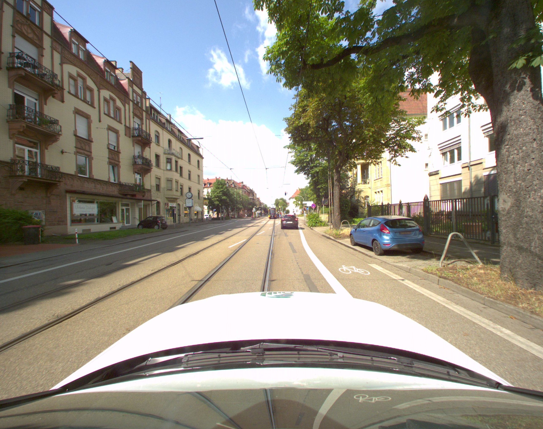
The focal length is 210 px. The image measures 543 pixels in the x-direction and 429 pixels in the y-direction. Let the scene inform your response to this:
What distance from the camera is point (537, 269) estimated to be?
337 centimetres

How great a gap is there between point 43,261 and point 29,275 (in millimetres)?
3053

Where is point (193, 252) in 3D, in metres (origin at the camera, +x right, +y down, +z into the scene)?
(-3.26, 1.59, 8.69)

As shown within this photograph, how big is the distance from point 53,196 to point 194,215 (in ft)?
91.2

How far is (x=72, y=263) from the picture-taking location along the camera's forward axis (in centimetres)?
745

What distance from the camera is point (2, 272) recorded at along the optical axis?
636cm

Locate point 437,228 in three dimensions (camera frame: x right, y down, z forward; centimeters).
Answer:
(1073, 87, 1309)

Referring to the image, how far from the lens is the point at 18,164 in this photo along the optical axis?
1364 cm

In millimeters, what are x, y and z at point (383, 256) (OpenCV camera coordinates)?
(4148, 1537, 7534)

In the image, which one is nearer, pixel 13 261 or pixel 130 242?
pixel 13 261

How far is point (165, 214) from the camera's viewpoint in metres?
32.6

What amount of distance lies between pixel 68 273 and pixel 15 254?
6.03m

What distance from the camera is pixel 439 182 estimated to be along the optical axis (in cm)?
1798

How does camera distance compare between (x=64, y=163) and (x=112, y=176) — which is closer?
(x=64, y=163)

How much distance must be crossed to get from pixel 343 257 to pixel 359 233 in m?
2.31

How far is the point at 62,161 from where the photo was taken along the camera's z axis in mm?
16983

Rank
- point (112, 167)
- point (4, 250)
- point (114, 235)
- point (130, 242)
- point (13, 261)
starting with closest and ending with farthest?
point (13, 261)
point (4, 250)
point (130, 242)
point (114, 235)
point (112, 167)

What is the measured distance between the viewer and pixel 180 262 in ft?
22.5

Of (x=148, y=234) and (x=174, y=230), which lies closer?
(x=148, y=234)

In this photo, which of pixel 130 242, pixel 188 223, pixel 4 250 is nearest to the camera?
pixel 4 250

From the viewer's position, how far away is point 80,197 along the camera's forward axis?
60.6 ft

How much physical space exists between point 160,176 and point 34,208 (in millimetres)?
17222

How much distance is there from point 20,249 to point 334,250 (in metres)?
15.1
